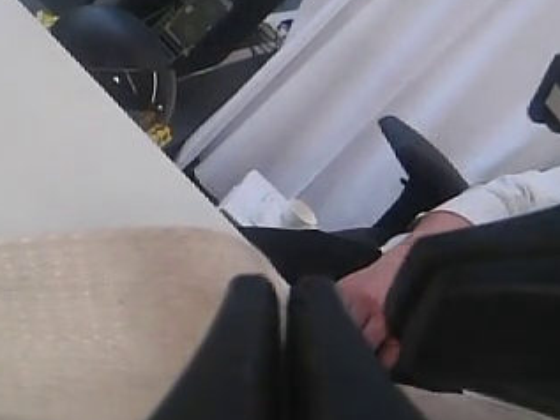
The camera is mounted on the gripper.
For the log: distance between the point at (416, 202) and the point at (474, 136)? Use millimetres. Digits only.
1038
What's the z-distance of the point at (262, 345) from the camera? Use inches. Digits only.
3.8
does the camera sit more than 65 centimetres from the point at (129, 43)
Yep.
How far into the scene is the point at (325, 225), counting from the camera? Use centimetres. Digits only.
215.4
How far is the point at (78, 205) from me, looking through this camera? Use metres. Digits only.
0.481
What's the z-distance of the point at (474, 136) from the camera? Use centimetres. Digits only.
209.3
